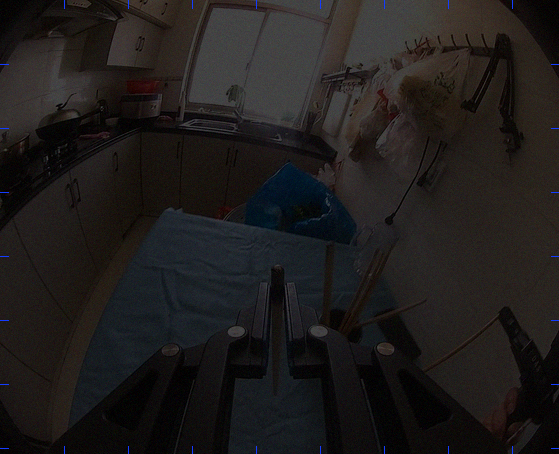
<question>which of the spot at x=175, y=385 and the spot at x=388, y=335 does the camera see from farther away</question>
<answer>The spot at x=388, y=335.</answer>
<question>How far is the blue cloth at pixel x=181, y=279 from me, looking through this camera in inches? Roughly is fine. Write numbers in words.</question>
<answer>Seventeen inches.</answer>
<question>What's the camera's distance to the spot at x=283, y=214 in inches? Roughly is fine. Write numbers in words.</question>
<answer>Thirty-six inches.</answer>
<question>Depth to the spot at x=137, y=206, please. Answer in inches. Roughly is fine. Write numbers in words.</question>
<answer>Fifty-eight inches.</answer>
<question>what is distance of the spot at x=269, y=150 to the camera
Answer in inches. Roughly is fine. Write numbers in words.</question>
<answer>Fifty-five inches.</answer>
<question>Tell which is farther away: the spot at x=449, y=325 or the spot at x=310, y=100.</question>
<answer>The spot at x=310, y=100.</answer>
